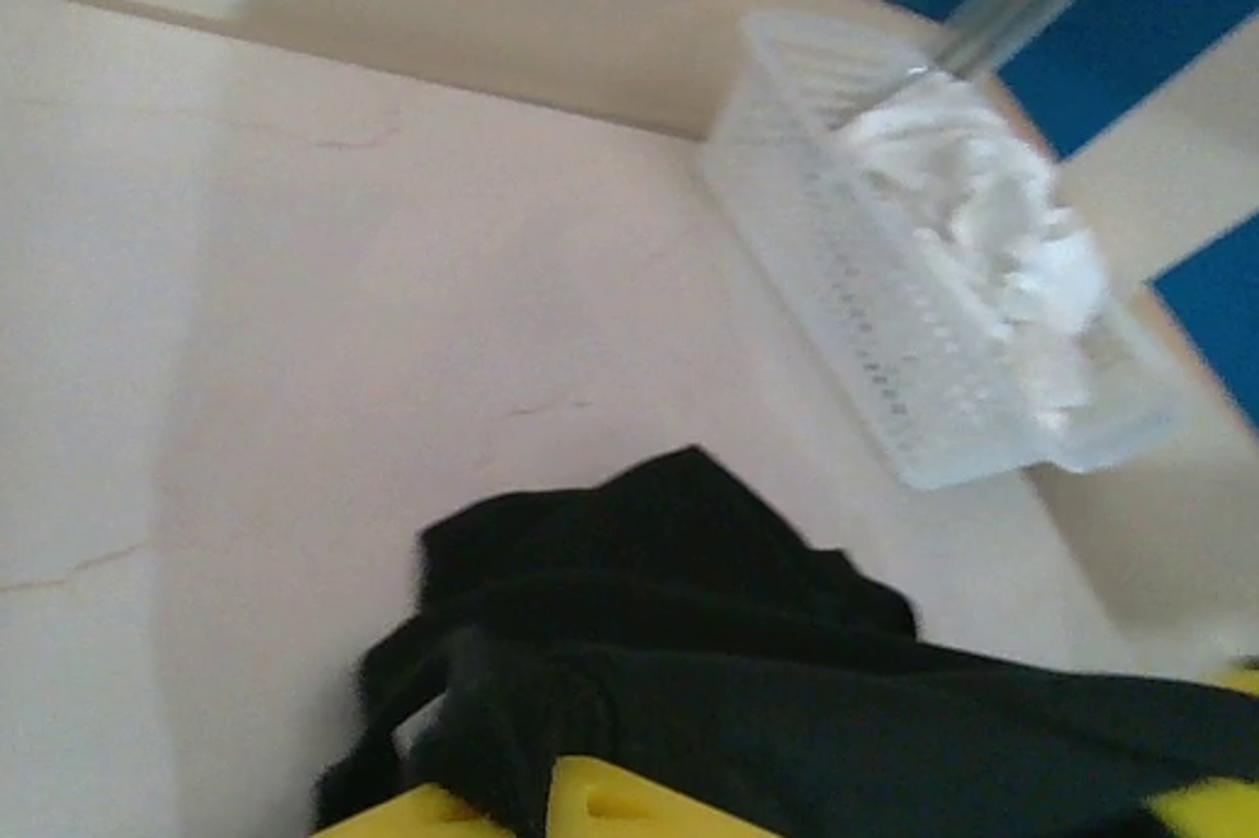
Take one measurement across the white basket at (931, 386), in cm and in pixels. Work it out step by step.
Physical size ~ 31.4 cm
Edge pixels: (742, 67), (1079, 471)
Size in pixels = sqrt((1079 - 742)**2 + (471 - 67)**2) = 526 px
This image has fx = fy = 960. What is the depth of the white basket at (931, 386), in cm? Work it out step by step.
Depth = focal length * physical size / size in pixels = 960 * 31.4 / 526 = 57.3 cm
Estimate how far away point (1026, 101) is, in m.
0.741
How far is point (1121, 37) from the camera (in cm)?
68.7
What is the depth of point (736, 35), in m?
0.658
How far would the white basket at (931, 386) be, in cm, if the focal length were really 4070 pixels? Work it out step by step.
Depth = focal length * physical size / size in pixels = 4070 * 31.4 / 526 = 243.0 cm
